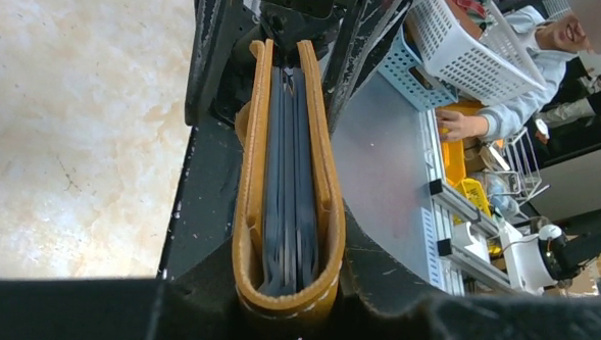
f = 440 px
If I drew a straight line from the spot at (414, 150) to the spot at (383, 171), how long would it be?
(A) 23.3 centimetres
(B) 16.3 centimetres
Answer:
B
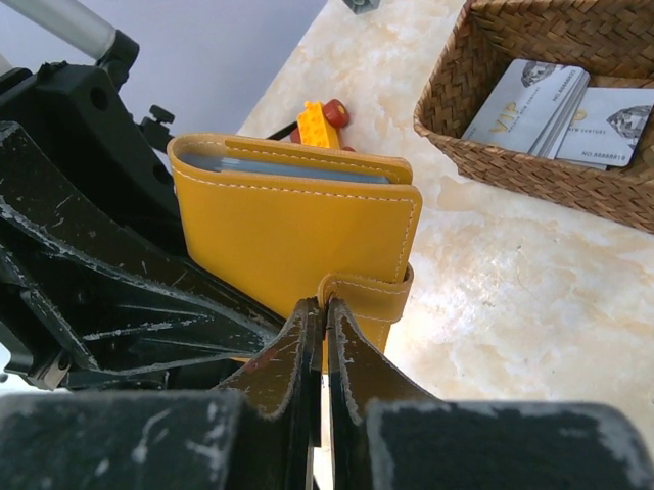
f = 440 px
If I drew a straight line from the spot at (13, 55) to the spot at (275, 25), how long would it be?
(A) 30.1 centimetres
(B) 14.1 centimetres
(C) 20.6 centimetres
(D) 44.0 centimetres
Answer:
A
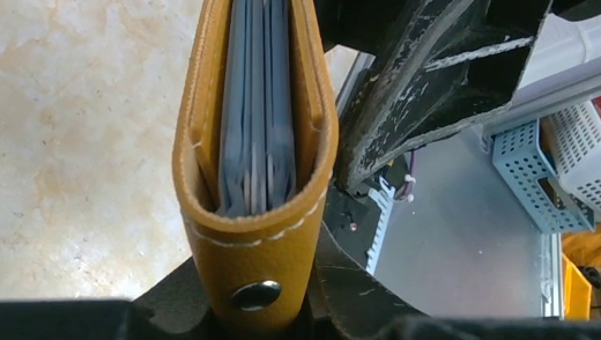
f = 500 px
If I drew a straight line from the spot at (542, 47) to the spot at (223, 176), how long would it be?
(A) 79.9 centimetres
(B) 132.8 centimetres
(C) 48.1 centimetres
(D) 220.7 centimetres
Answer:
C
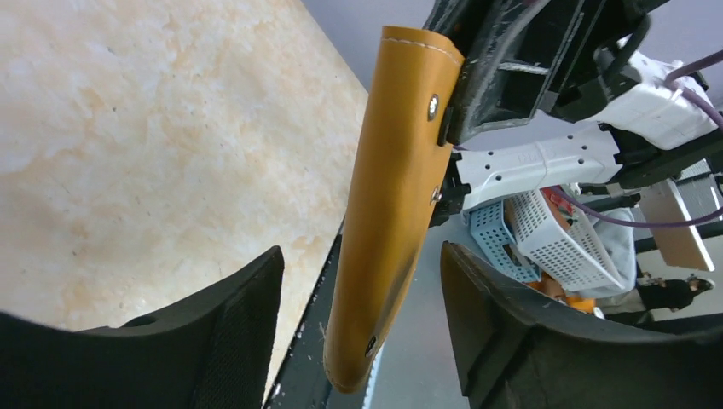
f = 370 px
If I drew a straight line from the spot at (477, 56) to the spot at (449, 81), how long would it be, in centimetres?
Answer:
1.7 centimetres.
